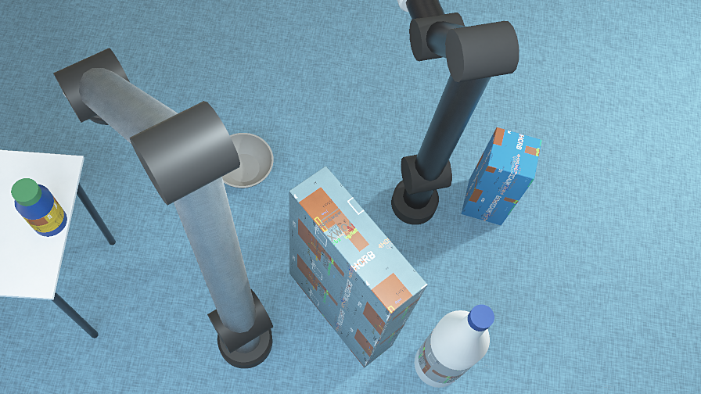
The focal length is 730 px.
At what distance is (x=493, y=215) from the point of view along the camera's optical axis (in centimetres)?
125.5

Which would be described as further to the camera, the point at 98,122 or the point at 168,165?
the point at 98,122

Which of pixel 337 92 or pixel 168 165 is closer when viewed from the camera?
pixel 168 165

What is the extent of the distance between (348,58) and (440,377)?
63.4cm

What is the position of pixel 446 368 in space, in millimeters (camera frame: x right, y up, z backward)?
(135, -243, -1033)

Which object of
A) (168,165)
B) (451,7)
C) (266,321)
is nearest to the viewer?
(168,165)

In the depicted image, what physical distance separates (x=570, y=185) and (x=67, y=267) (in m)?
0.882

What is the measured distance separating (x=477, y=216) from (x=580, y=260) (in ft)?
0.633

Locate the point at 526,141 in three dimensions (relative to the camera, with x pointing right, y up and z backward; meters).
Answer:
(0.272, 0.085, -1.132)

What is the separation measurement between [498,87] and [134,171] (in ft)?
2.268

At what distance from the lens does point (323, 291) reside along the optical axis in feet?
3.565

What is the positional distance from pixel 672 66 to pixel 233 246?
106.1 centimetres

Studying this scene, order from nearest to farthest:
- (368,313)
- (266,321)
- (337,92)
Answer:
(368,313), (266,321), (337,92)

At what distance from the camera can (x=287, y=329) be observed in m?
1.181

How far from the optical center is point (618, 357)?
120.3cm

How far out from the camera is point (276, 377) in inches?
45.23

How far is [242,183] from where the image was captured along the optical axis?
127.1 centimetres

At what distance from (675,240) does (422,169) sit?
516 millimetres

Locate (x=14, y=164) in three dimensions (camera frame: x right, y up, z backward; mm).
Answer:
(-440, 42, -957)

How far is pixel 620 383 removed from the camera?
118.6 centimetres

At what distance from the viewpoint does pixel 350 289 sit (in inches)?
37.20

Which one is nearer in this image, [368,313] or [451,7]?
[368,313]

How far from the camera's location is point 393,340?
1.135m
